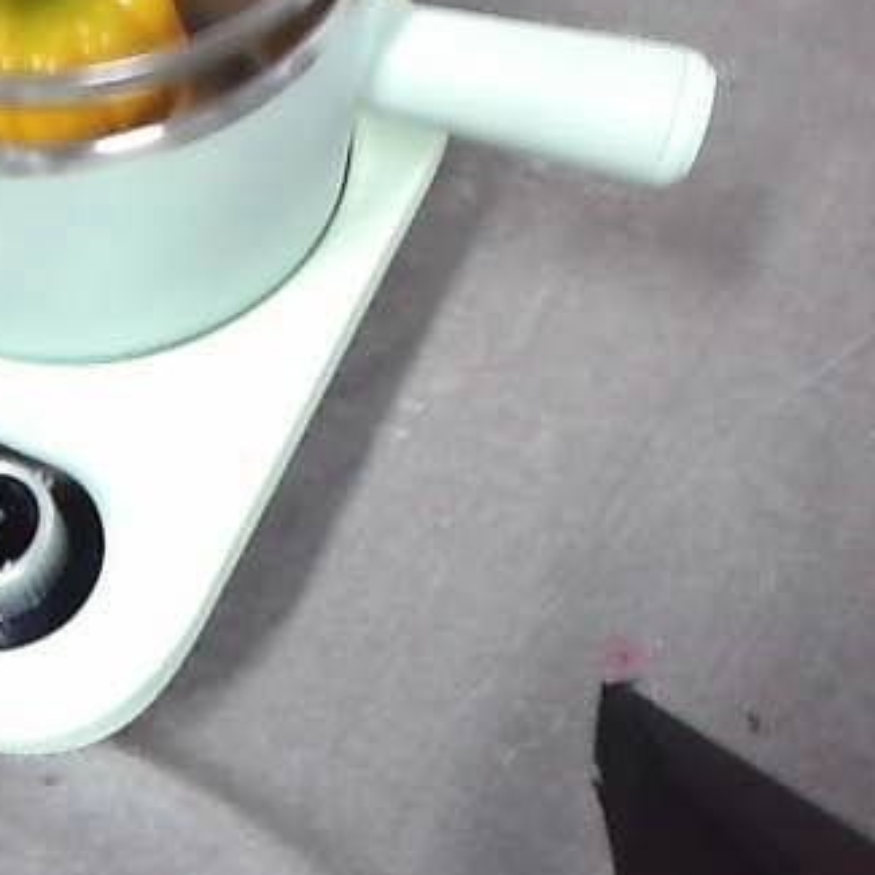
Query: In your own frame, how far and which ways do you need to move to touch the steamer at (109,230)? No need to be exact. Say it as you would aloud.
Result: Three centimetres left, two centimetres up and sixteen centimetres forward
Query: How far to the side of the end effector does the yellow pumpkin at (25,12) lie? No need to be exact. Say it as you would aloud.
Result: Six centimetres left
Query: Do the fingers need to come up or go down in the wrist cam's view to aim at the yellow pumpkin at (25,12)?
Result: Up
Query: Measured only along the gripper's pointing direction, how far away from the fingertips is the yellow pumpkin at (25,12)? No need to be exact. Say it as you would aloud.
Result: Twenty-two centimetres
